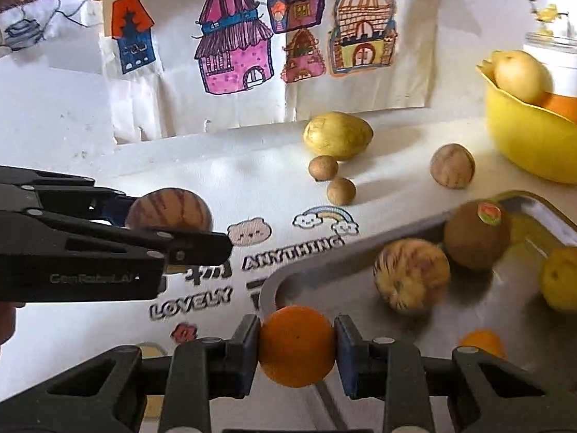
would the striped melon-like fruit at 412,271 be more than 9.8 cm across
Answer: No.
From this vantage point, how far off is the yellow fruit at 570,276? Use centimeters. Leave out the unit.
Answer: 22.9
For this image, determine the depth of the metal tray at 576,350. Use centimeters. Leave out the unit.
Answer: 22.8
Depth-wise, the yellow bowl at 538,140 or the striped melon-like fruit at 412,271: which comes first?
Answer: striped melon-like fruit
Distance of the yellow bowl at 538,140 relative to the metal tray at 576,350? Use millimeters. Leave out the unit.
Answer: 221
